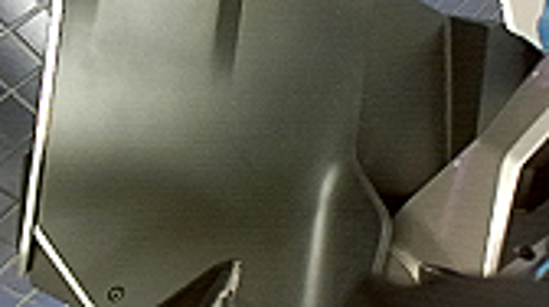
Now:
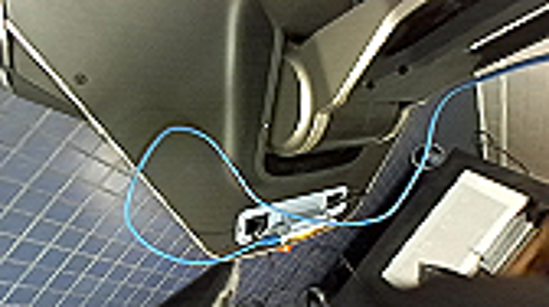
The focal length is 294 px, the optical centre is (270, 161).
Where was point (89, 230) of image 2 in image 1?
out of view
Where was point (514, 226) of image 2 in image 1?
out of view
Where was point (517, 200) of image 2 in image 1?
out of view
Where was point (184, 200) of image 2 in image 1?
out of view
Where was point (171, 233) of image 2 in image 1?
out of view
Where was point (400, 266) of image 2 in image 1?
out of view
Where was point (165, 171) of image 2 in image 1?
out of view
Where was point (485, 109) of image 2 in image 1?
out of view
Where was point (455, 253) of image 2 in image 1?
out of view
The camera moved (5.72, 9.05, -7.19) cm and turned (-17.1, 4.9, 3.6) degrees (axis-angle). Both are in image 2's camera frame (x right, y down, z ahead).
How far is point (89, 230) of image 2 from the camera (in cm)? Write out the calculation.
In image 1: out of view, so can't triangulate
Depth ≈ 64.4 cm
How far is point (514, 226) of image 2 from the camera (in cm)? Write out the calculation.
In image 1: out of view, so can't triangulate
Depth ≈ 102.8 cm
